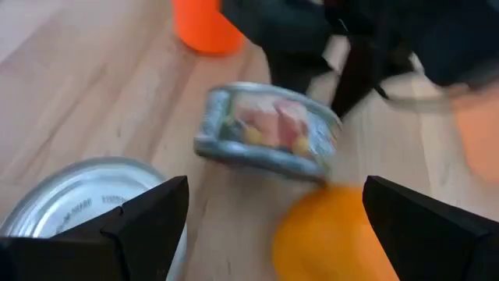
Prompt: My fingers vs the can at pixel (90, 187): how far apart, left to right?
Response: Left by 3.8 inches

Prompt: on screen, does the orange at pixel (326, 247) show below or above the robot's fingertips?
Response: Below

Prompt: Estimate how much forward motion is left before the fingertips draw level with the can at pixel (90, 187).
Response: About 0.8 inches

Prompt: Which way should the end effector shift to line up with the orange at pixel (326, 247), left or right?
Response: Right

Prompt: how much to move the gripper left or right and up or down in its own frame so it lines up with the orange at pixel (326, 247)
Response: Right by 1.1 inches and down by 1.7 inches

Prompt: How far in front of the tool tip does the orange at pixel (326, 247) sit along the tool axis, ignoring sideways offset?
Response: About 0.4 inches

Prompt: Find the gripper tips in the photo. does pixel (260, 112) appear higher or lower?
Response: Higher

